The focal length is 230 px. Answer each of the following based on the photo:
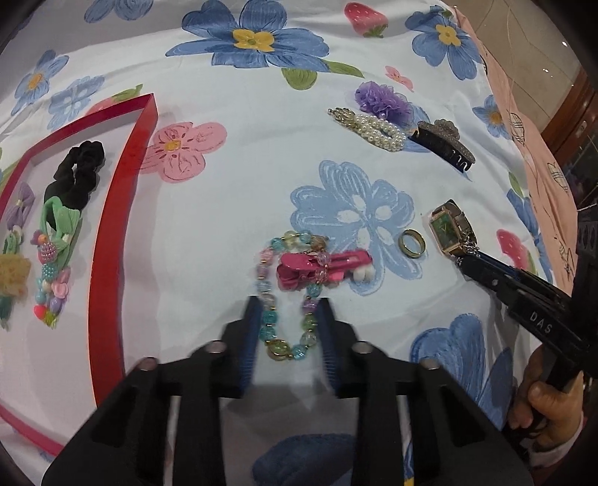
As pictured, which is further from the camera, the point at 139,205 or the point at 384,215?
the point at 384,215

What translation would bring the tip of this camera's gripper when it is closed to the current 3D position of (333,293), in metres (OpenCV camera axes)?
(0.026, -0.007, 0.001)

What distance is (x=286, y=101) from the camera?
0.212m

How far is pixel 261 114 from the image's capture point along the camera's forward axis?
194mm

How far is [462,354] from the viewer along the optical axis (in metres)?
0.097

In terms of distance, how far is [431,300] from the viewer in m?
0.140

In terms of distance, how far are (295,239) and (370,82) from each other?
0.264 m

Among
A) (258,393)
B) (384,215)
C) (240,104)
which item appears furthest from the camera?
(240,104)

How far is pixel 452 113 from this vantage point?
381 mm

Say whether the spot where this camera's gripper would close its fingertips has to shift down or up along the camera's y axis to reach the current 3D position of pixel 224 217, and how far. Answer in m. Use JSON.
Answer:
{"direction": "up", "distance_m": 0.053}

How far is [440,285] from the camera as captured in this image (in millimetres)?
149

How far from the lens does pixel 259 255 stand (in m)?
0.134

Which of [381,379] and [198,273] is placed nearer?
[381,379]

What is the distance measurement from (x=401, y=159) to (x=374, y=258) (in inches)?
4.94

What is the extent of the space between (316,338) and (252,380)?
1.58 inches

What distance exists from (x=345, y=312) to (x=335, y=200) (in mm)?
80

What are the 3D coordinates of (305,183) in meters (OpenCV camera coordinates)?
(0.013, -0.046, 0.165)

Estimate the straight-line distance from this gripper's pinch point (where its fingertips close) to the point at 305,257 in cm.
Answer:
3.0

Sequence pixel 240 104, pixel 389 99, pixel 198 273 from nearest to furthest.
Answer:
pixel 198 273 < pixel 240 104 < pixel 389 99

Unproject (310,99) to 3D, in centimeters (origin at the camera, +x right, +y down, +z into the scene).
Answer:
(2.5, -16.8, 22.5)

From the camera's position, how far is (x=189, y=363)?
6.9cm

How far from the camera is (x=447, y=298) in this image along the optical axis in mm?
143

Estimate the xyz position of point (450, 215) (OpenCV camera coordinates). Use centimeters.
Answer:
(14.1, -2.6, 16.3)

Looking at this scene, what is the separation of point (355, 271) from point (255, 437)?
0.111m

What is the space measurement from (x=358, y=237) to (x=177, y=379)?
0.136 metres

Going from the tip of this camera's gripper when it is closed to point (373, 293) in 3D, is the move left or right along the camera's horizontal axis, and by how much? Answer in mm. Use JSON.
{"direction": "right", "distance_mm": 54}

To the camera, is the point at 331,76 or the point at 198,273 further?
the point at 331,76
